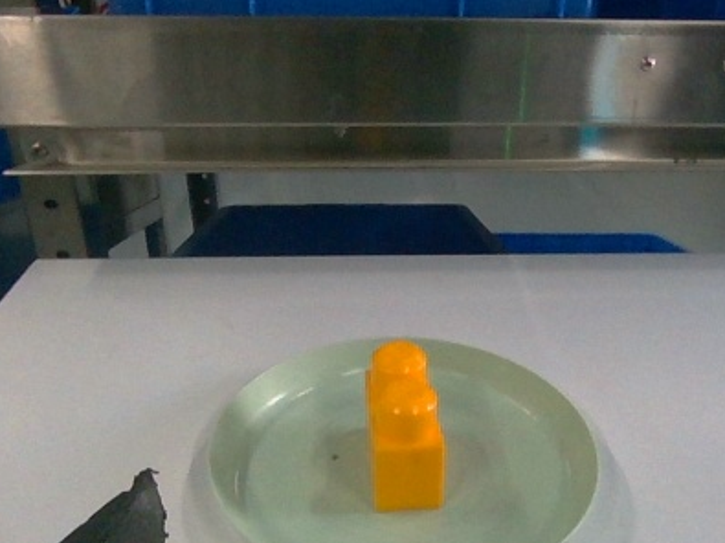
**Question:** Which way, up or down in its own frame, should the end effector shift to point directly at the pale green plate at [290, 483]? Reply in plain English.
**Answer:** To aim directly at the pale green plate at [290, 483], the end effector must shift, in its own frame, down.

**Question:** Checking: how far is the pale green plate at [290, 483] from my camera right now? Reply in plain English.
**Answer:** The pale green plate at [290, 483] lies at roughly 336 mm from the camera.

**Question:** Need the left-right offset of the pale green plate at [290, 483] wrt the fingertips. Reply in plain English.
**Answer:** The left/right displacement of the pale green plate at [290, 483] relative to the tool tip is 56 mm left.

